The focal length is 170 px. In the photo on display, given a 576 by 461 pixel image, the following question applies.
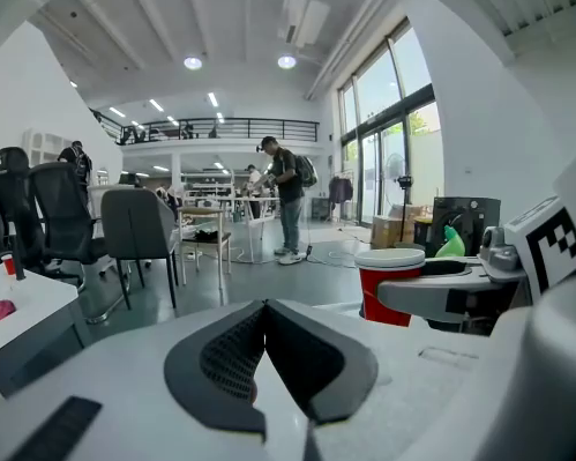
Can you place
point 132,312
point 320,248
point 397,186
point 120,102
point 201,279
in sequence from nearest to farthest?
1. point 132,312
2. point 201,279
3. point 320,248
4. point 397,186
5. point 120,102

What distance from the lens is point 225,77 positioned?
4678mm

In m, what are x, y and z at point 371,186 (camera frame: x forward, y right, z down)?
(4.173, 2.116, -1.066)

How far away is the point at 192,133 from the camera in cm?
516.4

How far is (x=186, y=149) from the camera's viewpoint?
5.039 metres

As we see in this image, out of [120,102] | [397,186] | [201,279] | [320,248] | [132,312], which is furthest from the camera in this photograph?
[120,102]

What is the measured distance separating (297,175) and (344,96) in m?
4.891

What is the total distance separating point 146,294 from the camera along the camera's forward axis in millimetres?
1124

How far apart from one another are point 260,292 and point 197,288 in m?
0.540

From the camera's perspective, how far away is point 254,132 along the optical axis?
5.579 m

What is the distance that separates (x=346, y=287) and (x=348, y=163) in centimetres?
449.0

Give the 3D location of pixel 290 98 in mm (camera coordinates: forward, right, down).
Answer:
(5495, 211, -4907)

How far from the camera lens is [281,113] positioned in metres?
5.597

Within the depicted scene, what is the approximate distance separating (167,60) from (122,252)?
757.5 centimetres

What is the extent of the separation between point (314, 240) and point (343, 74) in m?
4.926

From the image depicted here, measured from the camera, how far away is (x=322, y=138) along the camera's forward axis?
5.785 meters

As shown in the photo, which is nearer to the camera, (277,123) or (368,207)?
(368,207)

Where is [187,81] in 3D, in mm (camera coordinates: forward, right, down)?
(4356, -3538, -5421)

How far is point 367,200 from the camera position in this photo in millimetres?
4366

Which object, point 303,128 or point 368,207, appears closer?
point 368,207

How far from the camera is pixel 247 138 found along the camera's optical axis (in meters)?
5.499

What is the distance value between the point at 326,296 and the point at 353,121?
16.710 ft

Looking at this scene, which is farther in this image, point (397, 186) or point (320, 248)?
point (397, 186)
